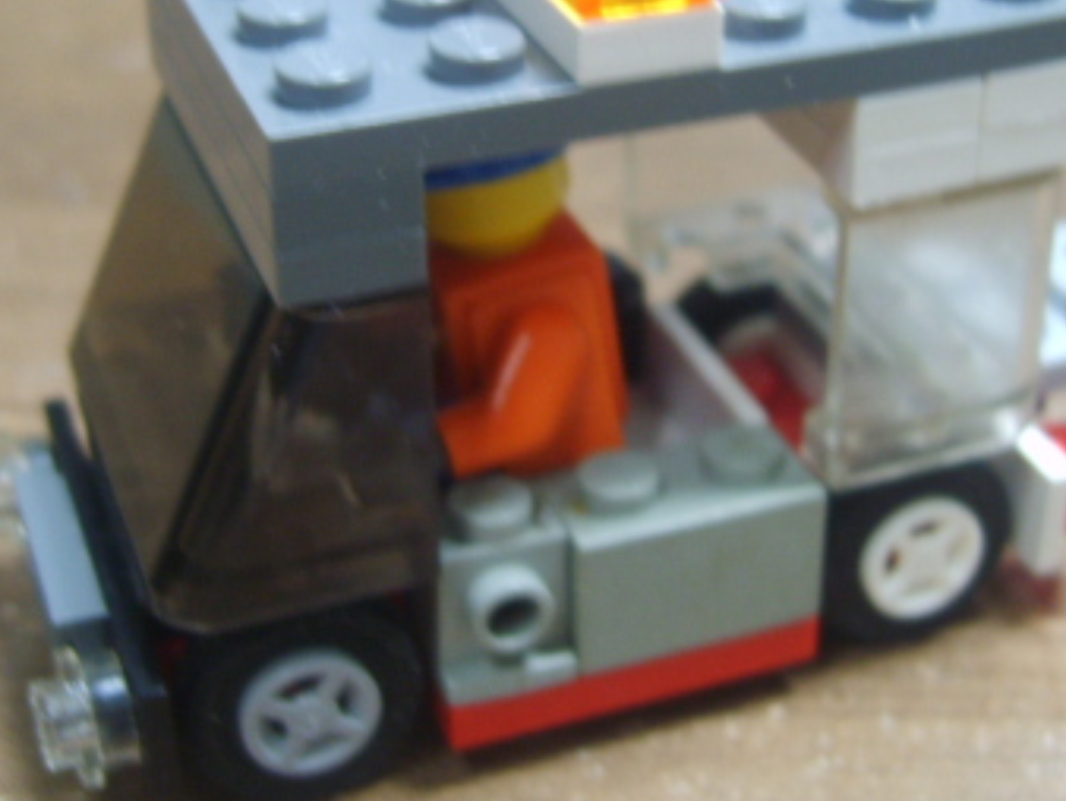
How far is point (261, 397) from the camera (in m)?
0.11
